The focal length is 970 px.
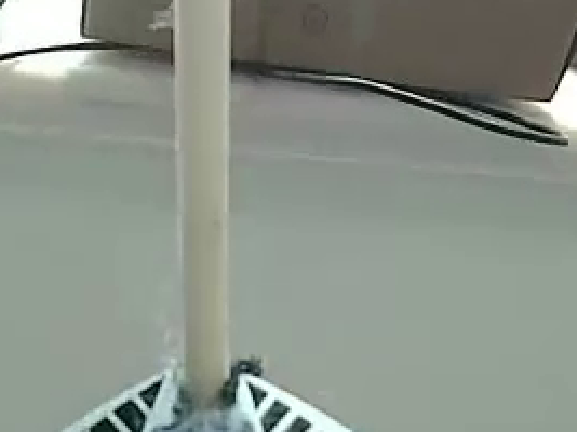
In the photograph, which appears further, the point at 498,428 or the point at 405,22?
the point at 498,428

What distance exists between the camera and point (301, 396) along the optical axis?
0.46m

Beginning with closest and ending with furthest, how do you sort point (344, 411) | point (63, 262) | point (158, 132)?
point (158, 132) → point (63, 262) → point (344, 411)

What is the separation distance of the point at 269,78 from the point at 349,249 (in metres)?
0.09

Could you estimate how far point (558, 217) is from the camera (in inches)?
17.52

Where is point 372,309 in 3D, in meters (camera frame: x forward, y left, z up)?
(0.449, -0.039, -0.043)

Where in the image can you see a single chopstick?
(204, 57)

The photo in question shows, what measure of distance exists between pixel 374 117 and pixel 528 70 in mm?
64

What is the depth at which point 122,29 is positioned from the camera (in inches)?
14.04

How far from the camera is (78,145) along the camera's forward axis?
361 millimetres

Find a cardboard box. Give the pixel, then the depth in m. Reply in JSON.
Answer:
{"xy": [331, 1], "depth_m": 0.365}

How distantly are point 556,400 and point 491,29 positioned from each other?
0.680 ft

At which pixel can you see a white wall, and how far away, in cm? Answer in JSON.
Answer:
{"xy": [504, 359], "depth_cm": 47.7}

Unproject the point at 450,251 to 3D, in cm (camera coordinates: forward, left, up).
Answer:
(44.3, -7.2, -1.6)

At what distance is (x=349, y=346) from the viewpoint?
455 millimetres

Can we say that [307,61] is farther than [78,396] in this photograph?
No

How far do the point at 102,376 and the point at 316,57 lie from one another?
6.83 inches

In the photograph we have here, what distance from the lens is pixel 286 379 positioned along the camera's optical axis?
456 millimetres

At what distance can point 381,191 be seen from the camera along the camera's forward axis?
0.42 m

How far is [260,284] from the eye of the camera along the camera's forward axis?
1.412ft
